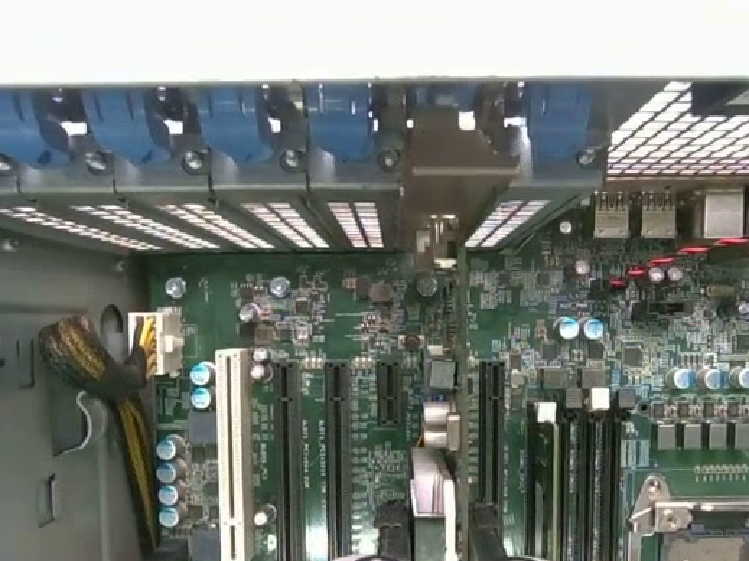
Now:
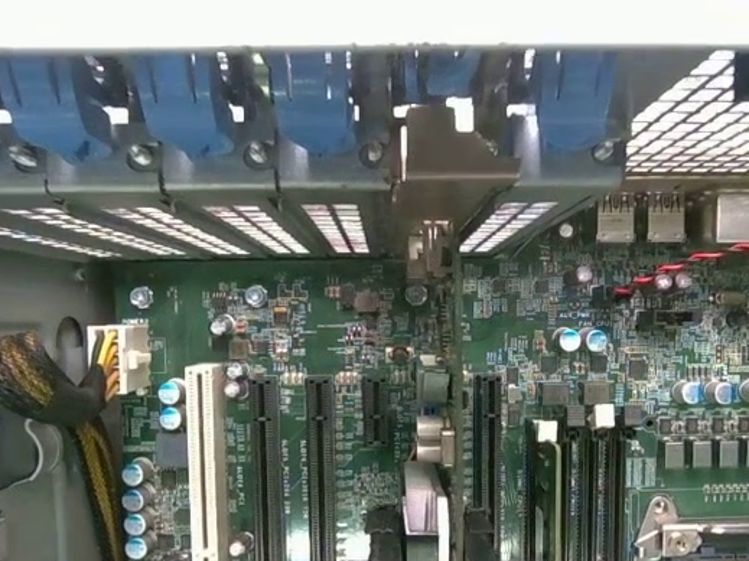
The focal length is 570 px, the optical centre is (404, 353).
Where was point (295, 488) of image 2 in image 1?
[313, 464]
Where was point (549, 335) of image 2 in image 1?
[549, 324]
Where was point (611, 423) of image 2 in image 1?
[606, 405]
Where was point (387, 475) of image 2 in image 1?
[398, 453]
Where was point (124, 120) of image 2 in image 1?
[180, 131]
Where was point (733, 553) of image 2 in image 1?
[722, 529]
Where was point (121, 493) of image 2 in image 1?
[156, 467]
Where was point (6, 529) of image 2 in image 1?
[59, 492]
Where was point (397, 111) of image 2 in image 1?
[410, 123]
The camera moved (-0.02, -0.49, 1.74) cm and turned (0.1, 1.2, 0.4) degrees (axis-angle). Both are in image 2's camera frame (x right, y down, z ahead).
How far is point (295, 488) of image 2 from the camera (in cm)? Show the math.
Match in image 1: (313, 464)
Lens distortion: small
Without the rotation = (313, 464) rotated by (-0.1, -1.2, -0.4) degrees = (301, 466)
Disparity in y = 466 - 488 = -22 px
Pixels from centre = 466 - 353 = 113 px
Depth = (focal length * move down - pixels from centre * move ahead) / disparity = (570 * (-0.49) - 113 * 1.74) / (-22) = (-279.3 - 196.62) / (-22) = -475.92 / (-22) = 21.6 cm
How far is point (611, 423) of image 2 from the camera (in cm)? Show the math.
Match in image 1: (606, 405)
Lens distortion: small
Without the rotation = (606, 405) rotated by (-0.1, -1.2, -0.4) degrees = (593, 404)
Disparity in y = 404 - 423 = -19 px
Pixels from centre = 404 - 353 = 51 px
Depth = (focal length * move down - pixels from centre * move ahead) / disparity = (570 * (-0.49) - 51 * 1.74) / (-19) = (-279.3 - 88.74) / (-19) = -368.04 / (-19) = 19.4 cm
